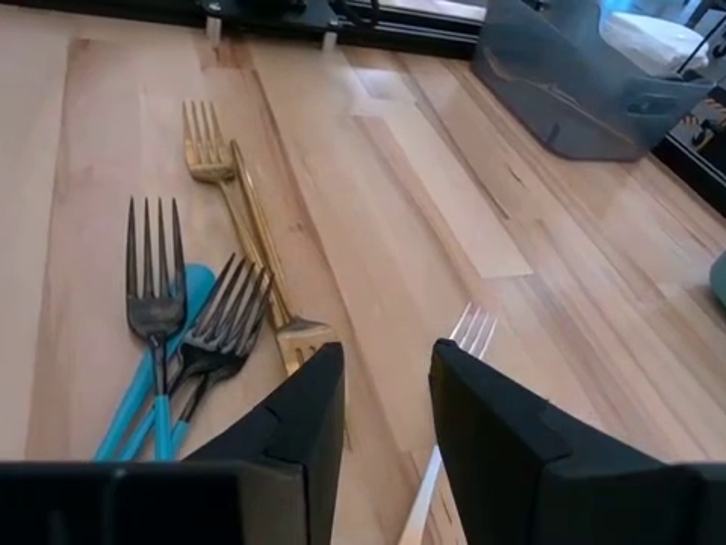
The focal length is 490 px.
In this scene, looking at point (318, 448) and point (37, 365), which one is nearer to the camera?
point (318, 448)

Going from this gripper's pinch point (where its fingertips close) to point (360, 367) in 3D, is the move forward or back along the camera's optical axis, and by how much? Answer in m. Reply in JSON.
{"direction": "forward", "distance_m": 0.121}

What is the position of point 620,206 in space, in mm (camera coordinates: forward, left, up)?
(408, -211, 54)

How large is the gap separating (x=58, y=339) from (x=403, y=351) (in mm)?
153

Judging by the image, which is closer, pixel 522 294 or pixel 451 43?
pixel 522 294

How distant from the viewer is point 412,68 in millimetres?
488

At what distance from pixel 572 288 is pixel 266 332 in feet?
0.653

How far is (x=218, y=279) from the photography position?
0.236 m

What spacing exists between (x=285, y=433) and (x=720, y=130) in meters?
2.509

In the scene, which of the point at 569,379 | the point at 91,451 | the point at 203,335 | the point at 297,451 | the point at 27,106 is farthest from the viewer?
the point at 27,106

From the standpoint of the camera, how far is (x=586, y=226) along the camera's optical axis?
37.1 cm

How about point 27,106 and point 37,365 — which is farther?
point 27,106

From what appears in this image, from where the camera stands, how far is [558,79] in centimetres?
42.8

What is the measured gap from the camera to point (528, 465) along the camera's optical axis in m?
0.063

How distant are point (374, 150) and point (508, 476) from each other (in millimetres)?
318

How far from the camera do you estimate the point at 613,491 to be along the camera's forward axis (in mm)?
48

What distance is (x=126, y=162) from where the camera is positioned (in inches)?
11.13

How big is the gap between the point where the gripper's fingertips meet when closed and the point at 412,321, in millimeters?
151

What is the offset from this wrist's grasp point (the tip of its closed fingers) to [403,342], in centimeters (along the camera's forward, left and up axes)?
(13.9, -1.3, -1.6)

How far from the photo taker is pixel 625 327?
0.303m

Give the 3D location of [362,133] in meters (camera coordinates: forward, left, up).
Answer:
(0.376, 0.001, 0.106)

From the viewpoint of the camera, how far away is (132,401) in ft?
0.603

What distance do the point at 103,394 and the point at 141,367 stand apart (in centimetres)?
1.7

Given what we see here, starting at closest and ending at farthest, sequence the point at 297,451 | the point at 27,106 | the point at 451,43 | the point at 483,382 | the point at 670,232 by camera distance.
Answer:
the point at 297,451 < the point at 483,382 < the point at 27,106 < the point at 670,232 < the point at 451,43

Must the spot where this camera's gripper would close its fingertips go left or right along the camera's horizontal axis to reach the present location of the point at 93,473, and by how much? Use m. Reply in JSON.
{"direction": "left", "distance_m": 0.026}

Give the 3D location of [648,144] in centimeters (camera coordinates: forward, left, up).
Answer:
(46.5, -26.6, 11.9)
